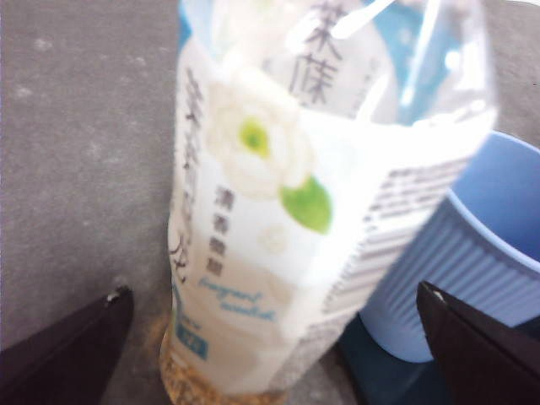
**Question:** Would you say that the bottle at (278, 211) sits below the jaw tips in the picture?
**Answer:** no

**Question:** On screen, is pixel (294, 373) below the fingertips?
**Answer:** yes

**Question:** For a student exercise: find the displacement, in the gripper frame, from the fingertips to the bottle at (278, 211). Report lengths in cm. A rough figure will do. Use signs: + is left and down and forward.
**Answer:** 0, -5, -4

